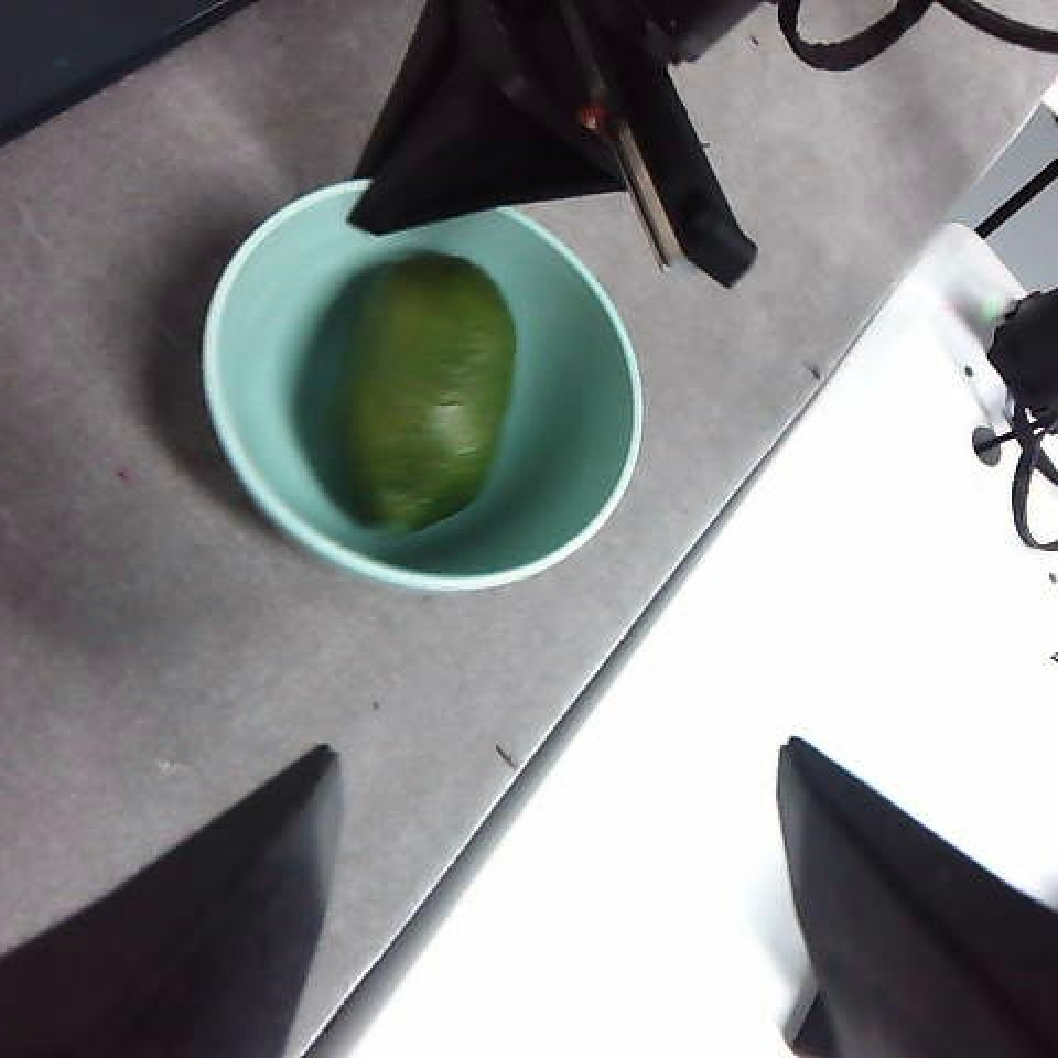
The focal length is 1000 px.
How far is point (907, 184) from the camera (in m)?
0.492
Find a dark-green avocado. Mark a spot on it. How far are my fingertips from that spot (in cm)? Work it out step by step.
Where the fingertips would meet: at (571, 770), depth ≈ 12.3 cm
Dark-green avocado: at (417, 393), depth ≈ 28.2 cm
Ahead = object depth - fingertip depth = 28.2 - 12.3 = 15.9 cm
Right of the fingertips ≈ -4.2 cm
Down from the fingertips ≈ -6.8 cm
Total distance = √(ahead² + right² + down²) = √(15.9² + (-4.2)² + (-6.8)²) = 17.8 cm
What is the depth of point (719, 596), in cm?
37.5
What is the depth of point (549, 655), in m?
0.333
